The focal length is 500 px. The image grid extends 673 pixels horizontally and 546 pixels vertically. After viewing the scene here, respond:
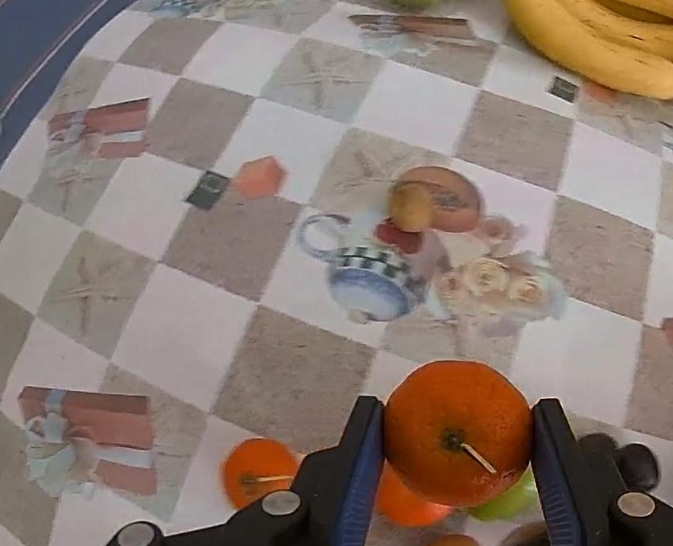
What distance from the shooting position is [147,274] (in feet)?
0.873

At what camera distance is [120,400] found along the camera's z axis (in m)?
0.238

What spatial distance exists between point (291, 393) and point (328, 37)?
24.4cm

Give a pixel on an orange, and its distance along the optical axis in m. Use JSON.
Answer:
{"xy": [456, 431], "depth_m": 0.103}

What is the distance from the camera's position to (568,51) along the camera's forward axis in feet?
0.952

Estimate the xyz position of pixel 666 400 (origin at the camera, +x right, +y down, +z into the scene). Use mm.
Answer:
(171, 70, 213)

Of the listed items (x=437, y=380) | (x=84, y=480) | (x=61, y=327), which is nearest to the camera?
(x=437, y=380)

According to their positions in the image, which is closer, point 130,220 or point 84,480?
point 84,480

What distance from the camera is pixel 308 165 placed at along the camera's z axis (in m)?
0.286

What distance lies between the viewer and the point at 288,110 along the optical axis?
0.303 metres

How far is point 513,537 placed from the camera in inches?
7.74

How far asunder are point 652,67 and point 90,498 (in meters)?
0.437

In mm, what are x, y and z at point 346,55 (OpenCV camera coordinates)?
(1, -149, 318)

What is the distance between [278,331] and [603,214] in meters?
0.196

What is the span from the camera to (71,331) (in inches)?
10.08

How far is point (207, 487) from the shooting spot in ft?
0.716

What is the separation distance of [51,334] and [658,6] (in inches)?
18.45

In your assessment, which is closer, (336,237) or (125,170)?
(336,237)
